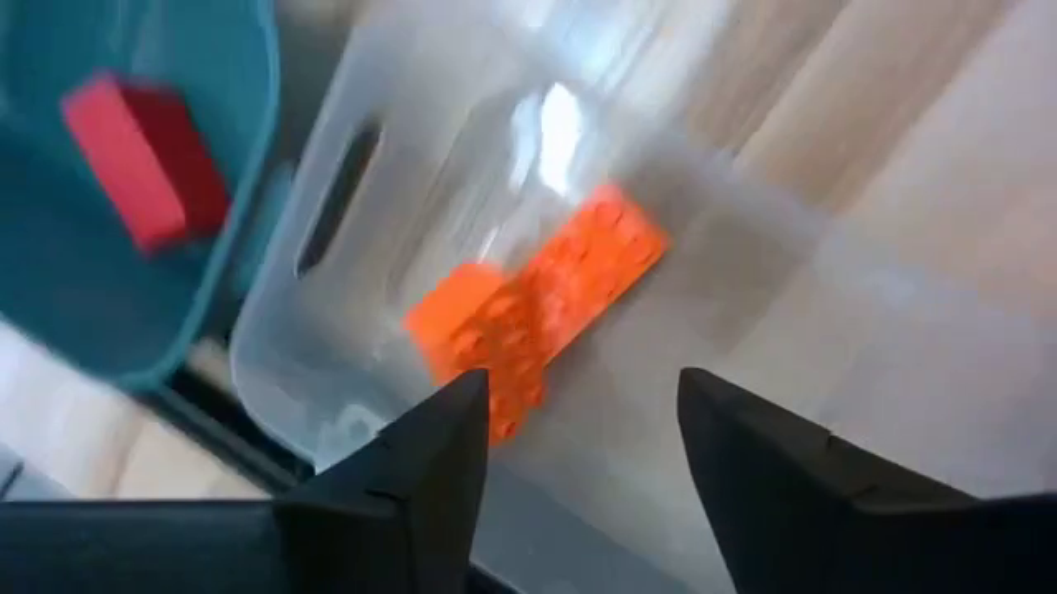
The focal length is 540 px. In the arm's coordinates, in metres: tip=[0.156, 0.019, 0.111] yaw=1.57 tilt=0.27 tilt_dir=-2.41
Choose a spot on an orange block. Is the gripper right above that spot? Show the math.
Orange block: at (537, 309)
Where the gripper would land: (609, 309)
Gap right in the picture ~ -0.022 m
Gap up in the picture ~ 0.006 m
Picture right, in the arm's axes = (cos(yaw), sin(yaw)) = (cos(1.57), sin(1.57)) = (0.001, 1.000)
Picture up, in the arm's axes = (-sin(yaw), cos(yaw)) = (-1.000, 0.001)
Move = gap right * picture right + gap up * picture up = -0.022 * (0.001, 1.000) + 0.006 * (-1.000, 0.001) = (-0.006, -0.022) m
New position = tip + move = (0.156, 0.019) + (-0.006, -0.022) = (0.150, -0.003) m
Length of the move = sqrt((-0.006)**2 + (-0.022)**2) = 0.023 m
Lined up (within 0.02 m)? 0.023 >= 0.02, so no
